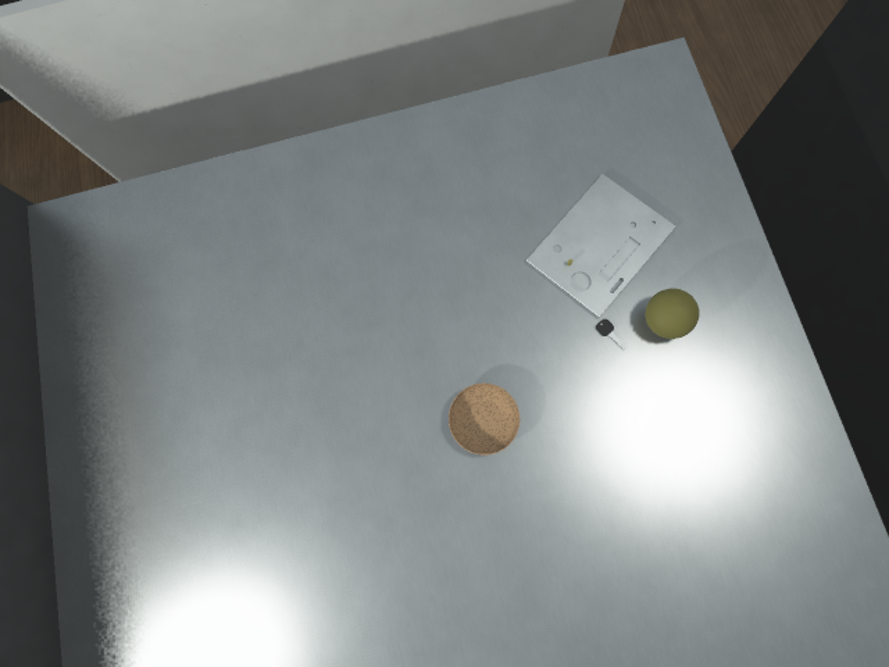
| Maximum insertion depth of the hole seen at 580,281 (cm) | 0.5 |
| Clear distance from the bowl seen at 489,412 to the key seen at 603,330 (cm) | 15.4 |
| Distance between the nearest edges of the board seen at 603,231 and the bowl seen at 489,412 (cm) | 16.5 |
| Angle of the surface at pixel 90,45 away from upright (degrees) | 0 |
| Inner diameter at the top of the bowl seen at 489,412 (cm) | 9.1 |
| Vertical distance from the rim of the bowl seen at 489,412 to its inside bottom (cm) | 2.2 |
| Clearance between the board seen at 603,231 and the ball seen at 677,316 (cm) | 4.0 |
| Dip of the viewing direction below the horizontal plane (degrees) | 76 |
